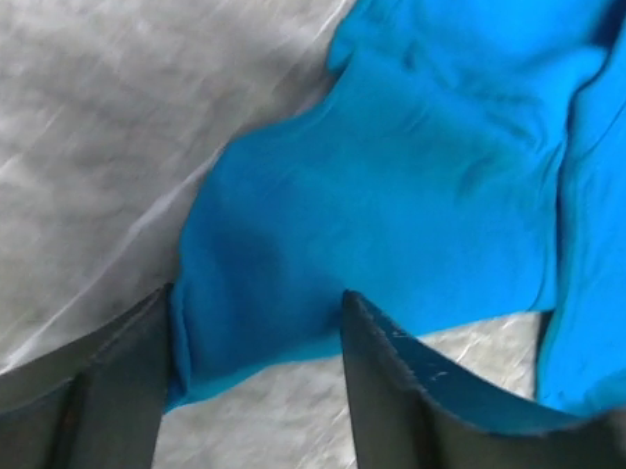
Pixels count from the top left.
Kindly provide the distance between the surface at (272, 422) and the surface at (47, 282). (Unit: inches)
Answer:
About 3.7 inches
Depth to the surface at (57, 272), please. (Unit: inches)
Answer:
About 5.3 inches
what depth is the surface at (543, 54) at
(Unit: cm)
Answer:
About 15.8 centimeters
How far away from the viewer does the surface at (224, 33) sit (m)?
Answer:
About 0.127 meters
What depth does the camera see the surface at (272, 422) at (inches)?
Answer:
About 7.4 inches
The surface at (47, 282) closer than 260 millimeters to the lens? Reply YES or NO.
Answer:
YES
